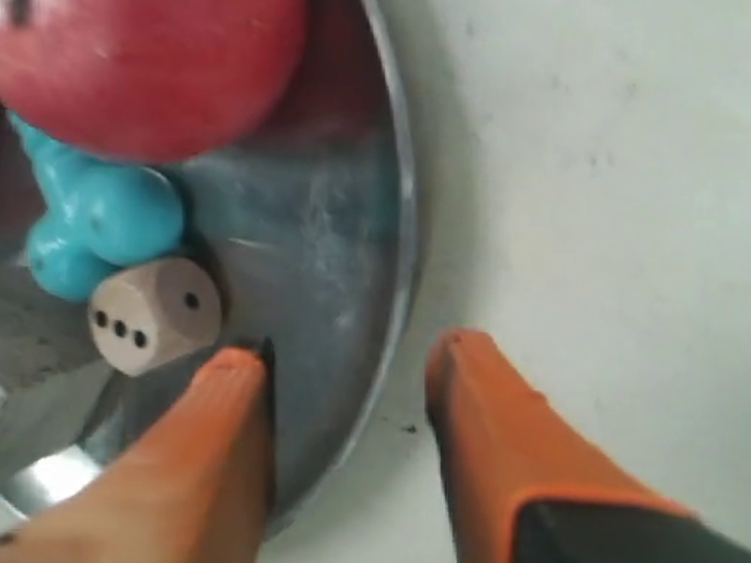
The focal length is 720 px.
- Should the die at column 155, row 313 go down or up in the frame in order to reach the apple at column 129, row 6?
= up
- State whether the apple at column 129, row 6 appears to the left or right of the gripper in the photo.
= left
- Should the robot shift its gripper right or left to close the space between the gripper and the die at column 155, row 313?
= left
